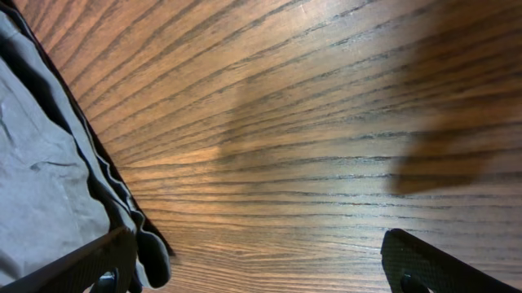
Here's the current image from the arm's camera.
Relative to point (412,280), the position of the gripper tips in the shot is higher.
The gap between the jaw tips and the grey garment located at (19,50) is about 18.6 centimeters.
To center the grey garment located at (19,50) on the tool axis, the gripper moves 14.7 centimeters left and 5.8 centimeters up.
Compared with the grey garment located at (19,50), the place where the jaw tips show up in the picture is lower.
